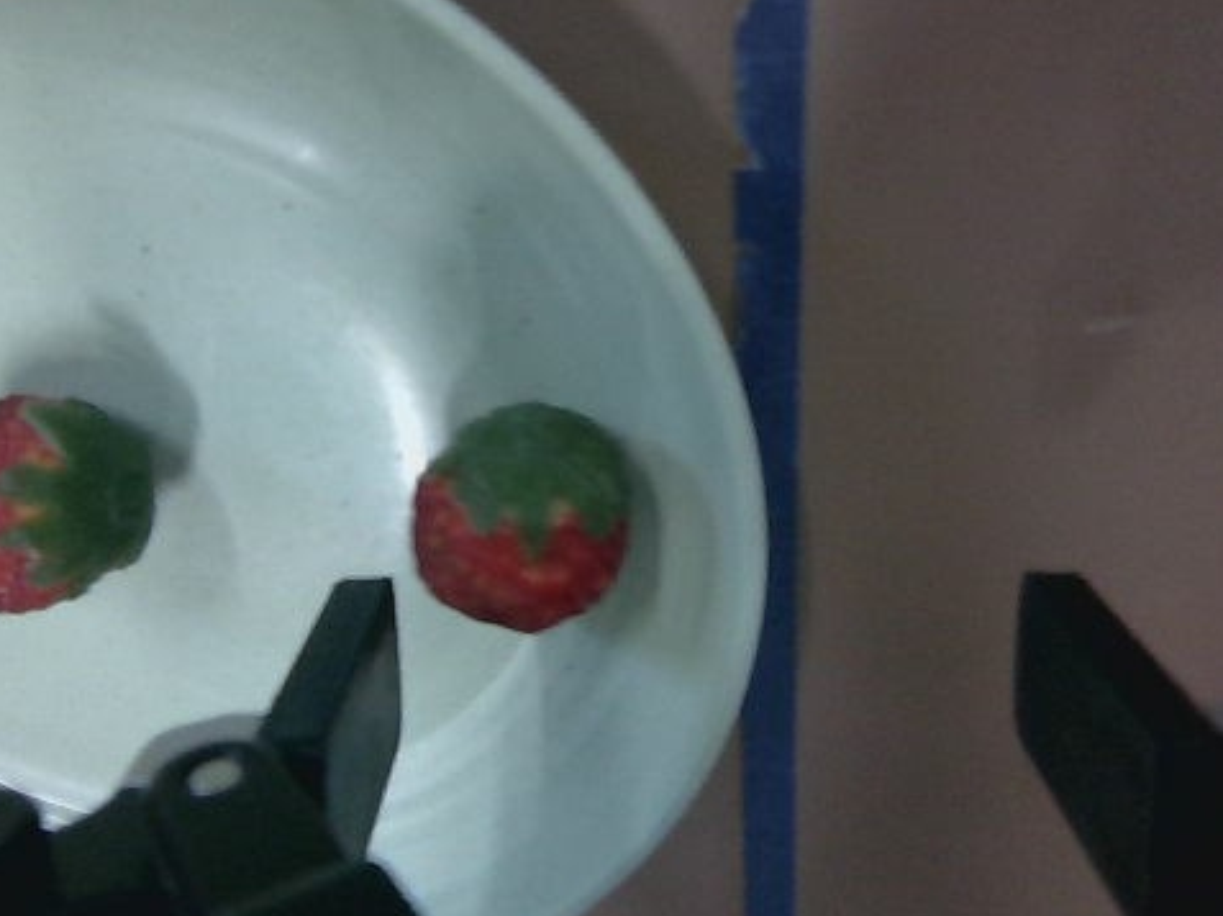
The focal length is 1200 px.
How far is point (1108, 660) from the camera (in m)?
0.124
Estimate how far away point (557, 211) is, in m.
0.153
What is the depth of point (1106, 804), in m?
0.121
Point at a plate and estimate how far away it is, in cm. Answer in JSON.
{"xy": [134, 147], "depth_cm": 16.1}
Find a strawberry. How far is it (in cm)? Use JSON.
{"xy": [32, 488], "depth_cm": 16.4}
